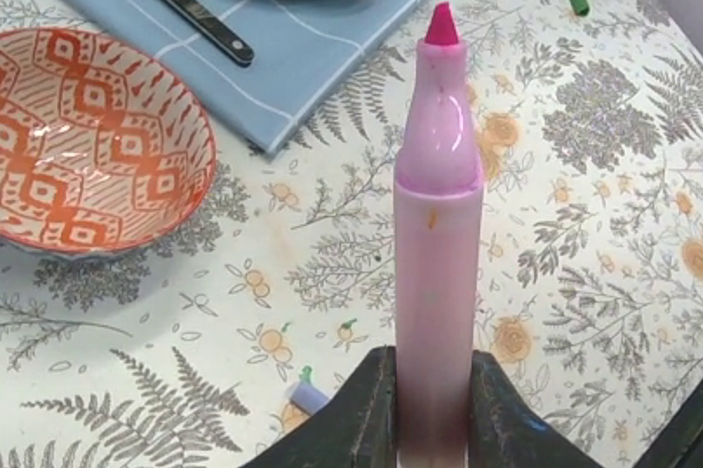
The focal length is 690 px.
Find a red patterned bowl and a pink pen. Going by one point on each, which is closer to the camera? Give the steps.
Red patterned bowl: pixel (56, 133), depth ≈ 33.9 cm
Pink pen: pixel (439, 167), depth ≈ 10.1 cm
Depths: 10.1 < 33.9
Closer to the camera: pink pen
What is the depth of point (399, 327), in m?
0.12
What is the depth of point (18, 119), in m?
0.33
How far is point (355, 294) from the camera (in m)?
0.40
